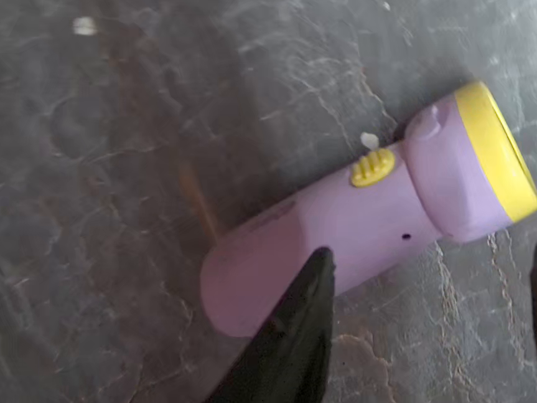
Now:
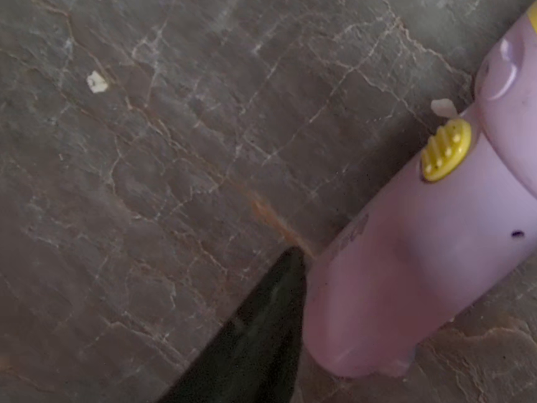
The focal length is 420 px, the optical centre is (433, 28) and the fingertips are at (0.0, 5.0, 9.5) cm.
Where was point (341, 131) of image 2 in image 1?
[284, 134]
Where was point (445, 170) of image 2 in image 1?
[370, 181]
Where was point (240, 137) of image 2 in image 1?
[196, 113]
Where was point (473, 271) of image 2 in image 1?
[367, 259]
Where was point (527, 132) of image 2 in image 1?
[436, 168]
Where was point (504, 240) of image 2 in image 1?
[396, 239]
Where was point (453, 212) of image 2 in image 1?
[367, 211]
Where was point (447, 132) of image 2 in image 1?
[377, 155]
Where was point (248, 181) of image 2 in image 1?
[185, 152]
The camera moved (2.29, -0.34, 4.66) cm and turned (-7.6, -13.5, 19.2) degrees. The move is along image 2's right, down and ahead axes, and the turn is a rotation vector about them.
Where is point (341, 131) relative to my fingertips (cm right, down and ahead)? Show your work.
Match in image 1: (284, 134)
Lens distortion: small
With the camera's turn undone = (284, 134) rotated by (7.6, 13.5, -19.2) degrees = (420, 98)
Disparity in x = 420 - 341 = 79 px
Pixels from centre = 420 - 433 = -13 px
Depth = (focal length * move right - pixels from centre * move ahead) / disparity = (420 * 2.29 - (-13) * 4.66) / 79 = (961.8 - (-60.58)) / 79 = 1022.38 / 79 = 12.9 cm
Right of the camera ~ -2.8 cm
Down from the camera ~ 3.0 cm
From the fingertips = (right, down, depth) - fingertips = (-2.8, 3.0, 12.9) - (0.0, 5.0, 9.5) = (-2.8, -2.0, 3.4) cm
Between the fingers? no
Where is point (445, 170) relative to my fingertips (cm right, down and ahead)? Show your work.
Match in image 1: (370, 181)
Lens distortion: small
With the camera's turn undone = (370, 181) rotated by (7.6, 13.5, -19.2) degrees = (511, 117)
Disparity in x = 511 - 445 = 66 px
Pixels from centre = 511 - 433 = 78 px
Depth = (focal length * move right - pixels from centre * move ahead) / disparity = (420 * 2.29 - 78 * 4.66) / 66 = (961.8 - 363.48) / 66 = 598.32 / 66 = 9.1 cm
Right of the camera ~ 0.3 cm
Down from the camera ~ 2.9 cm
From the fingertips = (right, down, depth) - fingertips = (0.3, 2.9, 9.1) - (0.0, 5.0, 9.5) = (0.3, -2.1, -0.4) cm
Between the fingers? no
